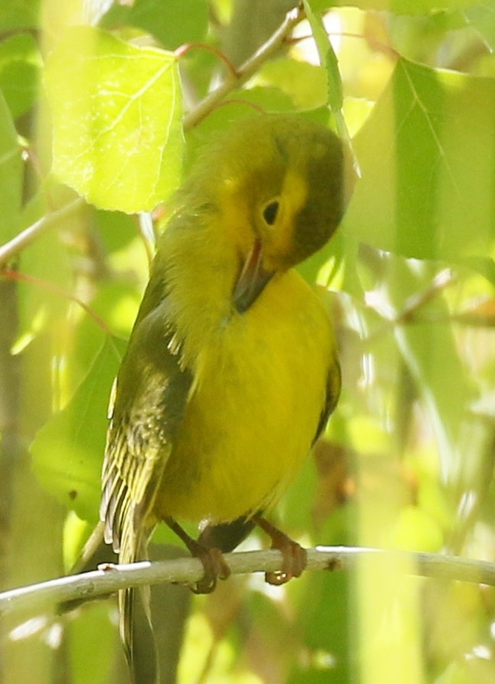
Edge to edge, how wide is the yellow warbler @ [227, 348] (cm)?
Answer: approximately 4.0cm
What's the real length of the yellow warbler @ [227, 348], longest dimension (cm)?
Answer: approximately 10.8cm
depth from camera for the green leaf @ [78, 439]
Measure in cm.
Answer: approximately 31.4cm
